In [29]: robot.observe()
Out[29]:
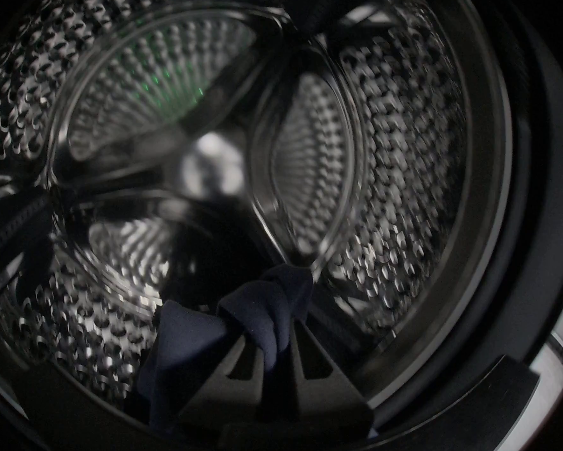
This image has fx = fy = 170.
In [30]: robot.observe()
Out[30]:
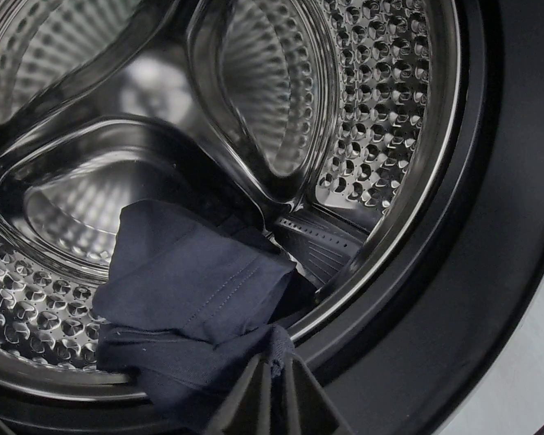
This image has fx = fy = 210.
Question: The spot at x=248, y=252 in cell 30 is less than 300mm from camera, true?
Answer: Yep

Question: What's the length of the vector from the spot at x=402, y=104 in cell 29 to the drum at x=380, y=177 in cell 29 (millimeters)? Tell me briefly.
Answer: Best guess: 114mm.

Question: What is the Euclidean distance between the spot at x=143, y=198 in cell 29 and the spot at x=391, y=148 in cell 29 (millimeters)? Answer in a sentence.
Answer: I get 344mm.

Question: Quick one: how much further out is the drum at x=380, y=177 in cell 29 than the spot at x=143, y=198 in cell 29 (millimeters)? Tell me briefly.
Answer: By about 76mm.

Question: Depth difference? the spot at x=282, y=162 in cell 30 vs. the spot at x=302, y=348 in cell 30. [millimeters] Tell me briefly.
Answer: Estimated 235mm.

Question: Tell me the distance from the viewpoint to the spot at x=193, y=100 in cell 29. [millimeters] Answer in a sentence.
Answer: That's 141mm.

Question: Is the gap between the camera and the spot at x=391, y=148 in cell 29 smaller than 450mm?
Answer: Yep

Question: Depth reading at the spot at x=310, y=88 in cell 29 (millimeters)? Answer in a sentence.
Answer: I'd estimate 211mm.

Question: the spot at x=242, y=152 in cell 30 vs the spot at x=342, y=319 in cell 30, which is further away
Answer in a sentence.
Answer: The spot at x=242, y=152 in cell 30 is further.

